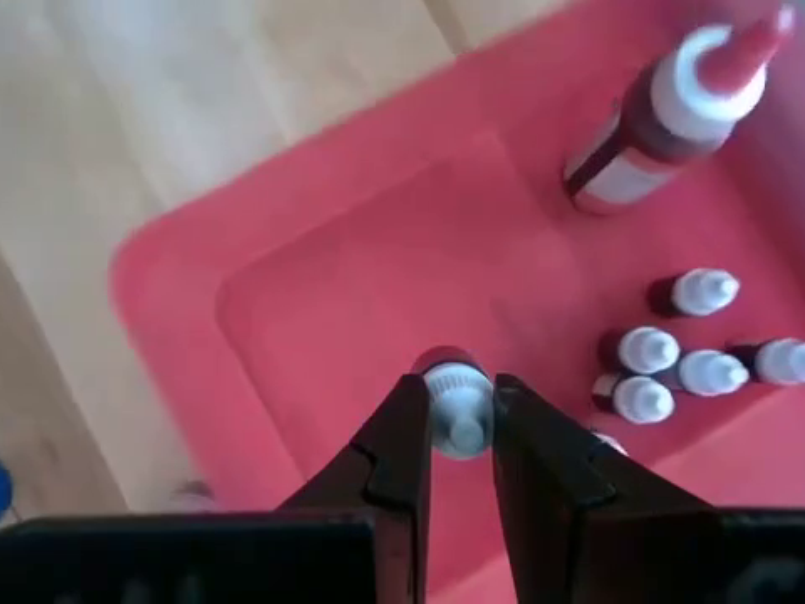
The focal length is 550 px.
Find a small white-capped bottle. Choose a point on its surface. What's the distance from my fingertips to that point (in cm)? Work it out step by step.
Where the fingertips would meet: pixel (463, 396), depth ~ 10.9 cm
Small white-capped bottle: pixel (457, 413), depth ~ 10.4 cm
Forward = object depth - fingertip depth = 10.4 - 10.9 = -0.5 cm
Right of the fingertips ~ -0.2 cm
Down from the fingertips ~ 0.3 cm
Straight-line distance = sqrt(forward**2 + right**2 + down**2) = sqrt((-0.5)**2 + (-0.2)**2 + 0.3**2) = 0.6 cm
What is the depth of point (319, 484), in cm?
6.4
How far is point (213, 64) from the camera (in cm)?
24.8
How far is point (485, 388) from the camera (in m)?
0.109
